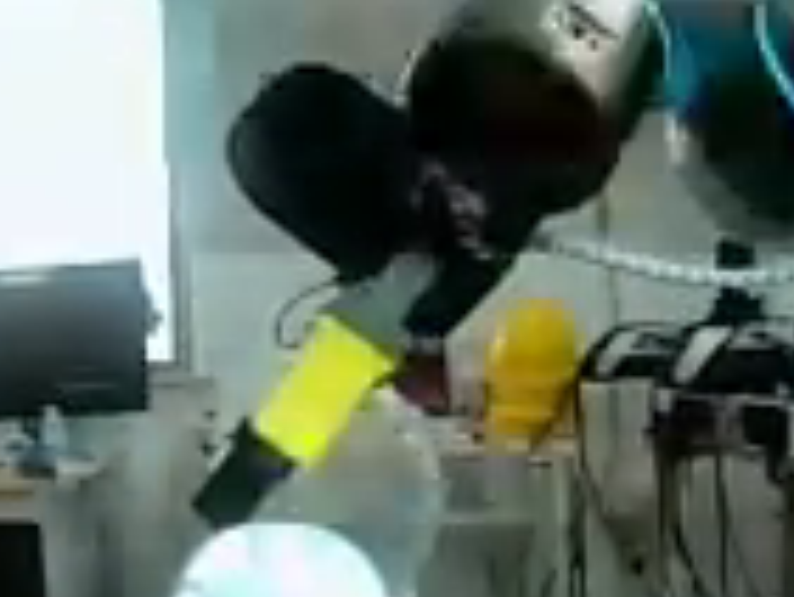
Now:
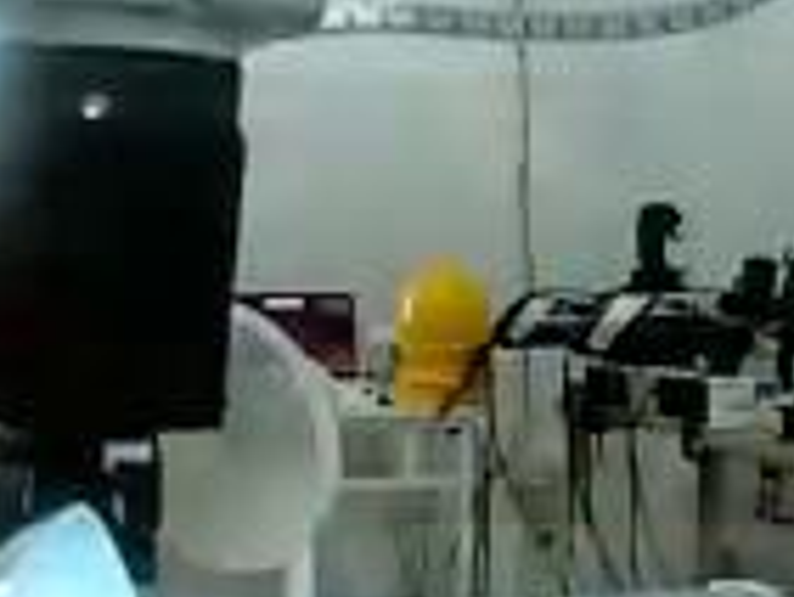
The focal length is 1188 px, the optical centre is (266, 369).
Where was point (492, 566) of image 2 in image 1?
[589, 593]
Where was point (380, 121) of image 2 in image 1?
hidden
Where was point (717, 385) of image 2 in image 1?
out of view
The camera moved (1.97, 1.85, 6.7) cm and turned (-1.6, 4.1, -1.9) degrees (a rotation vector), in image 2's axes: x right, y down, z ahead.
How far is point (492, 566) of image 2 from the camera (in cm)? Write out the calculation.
In image 1: (589, 593)
Lens distortion: too large to triangulate
Depth ≈ 251.8 cm
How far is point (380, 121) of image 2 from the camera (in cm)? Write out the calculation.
In image 1: hidden, so can't triangulate
Depth ≈ 276.9 cm
